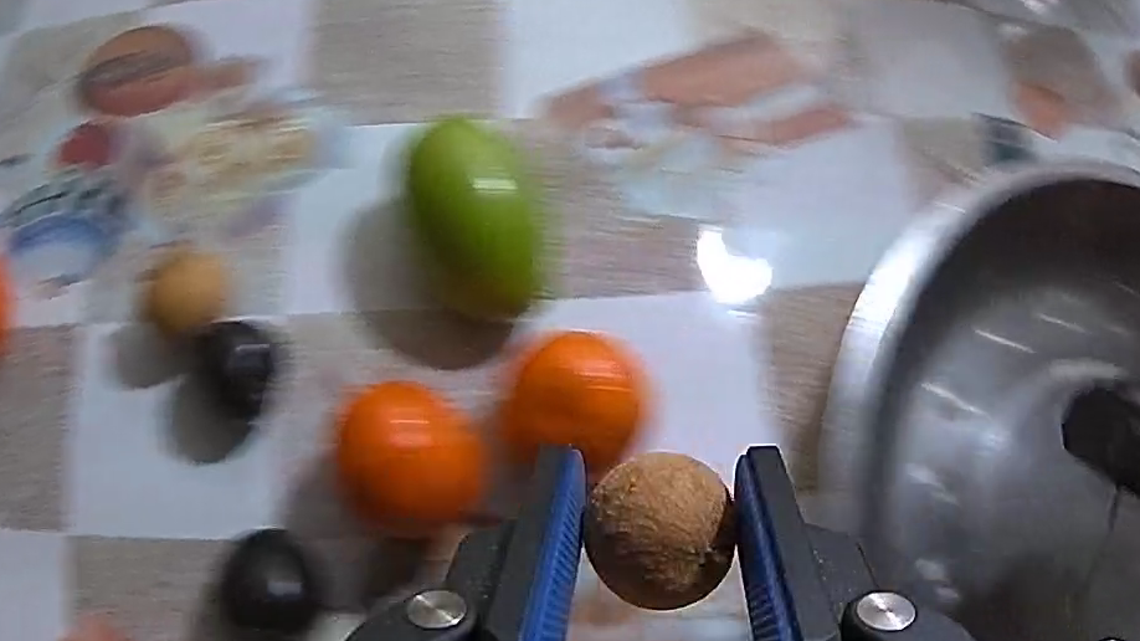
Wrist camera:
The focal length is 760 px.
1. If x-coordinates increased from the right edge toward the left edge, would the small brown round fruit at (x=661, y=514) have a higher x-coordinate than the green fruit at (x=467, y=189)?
No
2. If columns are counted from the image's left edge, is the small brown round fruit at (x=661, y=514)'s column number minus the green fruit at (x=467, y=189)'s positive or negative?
Positive
